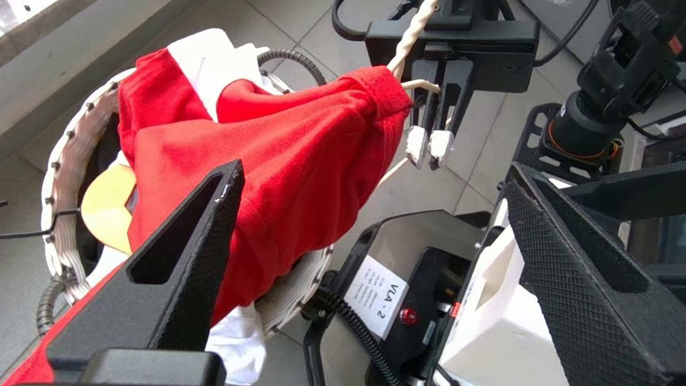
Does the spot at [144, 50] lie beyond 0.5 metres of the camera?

yes

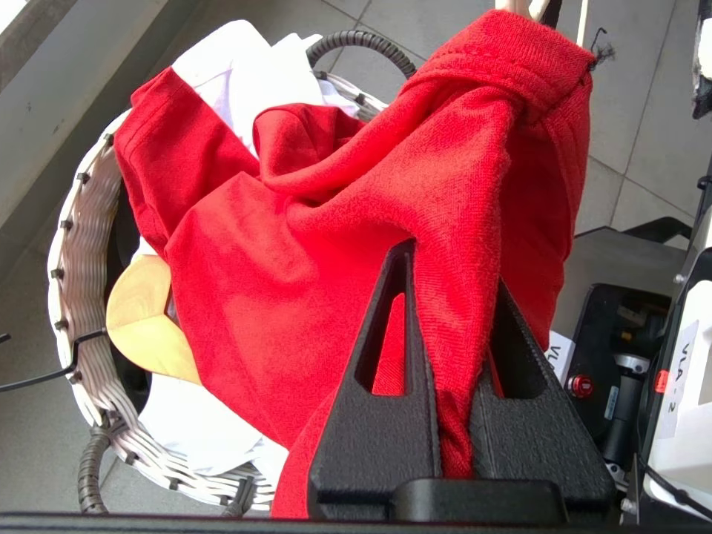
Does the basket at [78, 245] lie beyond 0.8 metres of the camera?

no

